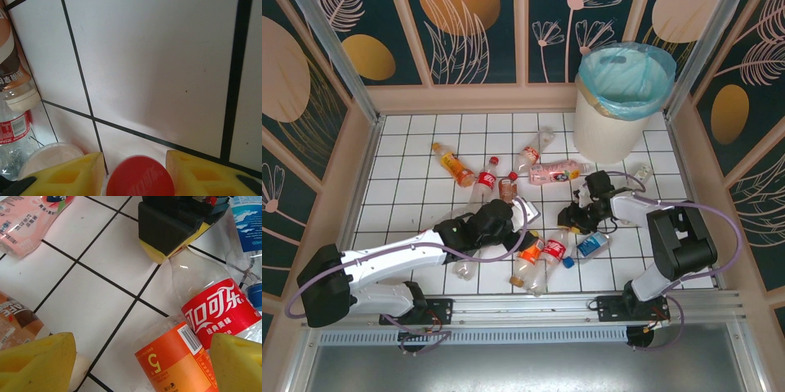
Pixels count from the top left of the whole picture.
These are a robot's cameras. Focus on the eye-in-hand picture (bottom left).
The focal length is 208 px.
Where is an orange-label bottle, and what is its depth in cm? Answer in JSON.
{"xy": [177, 360], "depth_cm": 16.6}
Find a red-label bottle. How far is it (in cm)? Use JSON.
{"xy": [218, 314], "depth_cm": 18.0}
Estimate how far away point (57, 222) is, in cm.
31.6
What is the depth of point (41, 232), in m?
0.276
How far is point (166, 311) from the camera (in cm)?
24.7
